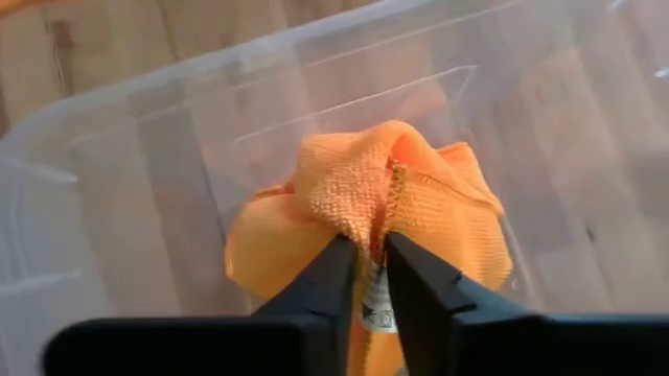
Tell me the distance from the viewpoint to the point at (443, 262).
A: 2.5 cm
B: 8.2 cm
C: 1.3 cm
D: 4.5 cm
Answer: B
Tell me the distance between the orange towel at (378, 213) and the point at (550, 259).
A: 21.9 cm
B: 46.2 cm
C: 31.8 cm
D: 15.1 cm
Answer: A
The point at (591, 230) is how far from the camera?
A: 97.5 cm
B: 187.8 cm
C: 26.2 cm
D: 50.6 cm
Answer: C
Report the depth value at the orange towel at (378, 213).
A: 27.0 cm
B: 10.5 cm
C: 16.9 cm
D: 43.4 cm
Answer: B
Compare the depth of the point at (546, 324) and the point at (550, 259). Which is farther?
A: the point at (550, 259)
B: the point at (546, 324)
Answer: A
